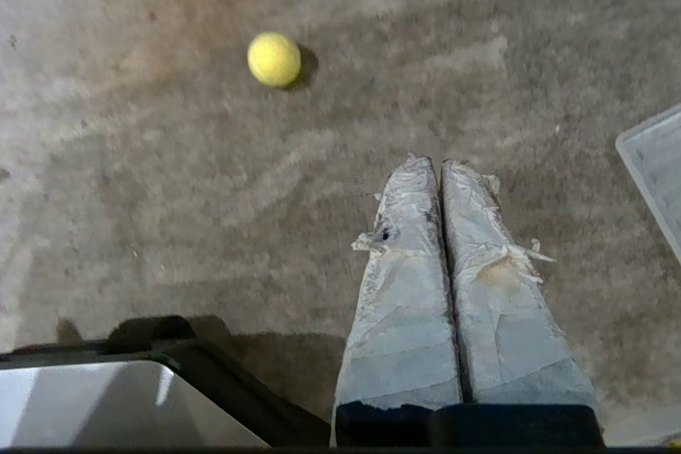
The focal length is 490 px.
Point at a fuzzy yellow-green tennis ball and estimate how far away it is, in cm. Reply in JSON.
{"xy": [275, 52], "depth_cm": 59.8}
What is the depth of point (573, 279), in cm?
60.4
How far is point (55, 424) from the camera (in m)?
0.39
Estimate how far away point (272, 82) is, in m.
0.62
